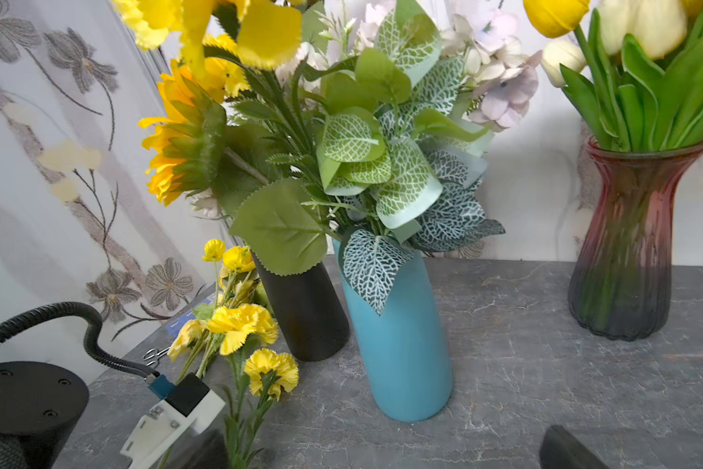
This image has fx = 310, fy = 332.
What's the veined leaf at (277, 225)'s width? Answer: 0.054 m.
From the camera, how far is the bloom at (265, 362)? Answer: 0.410 m.
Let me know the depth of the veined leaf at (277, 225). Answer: 0.232 m.
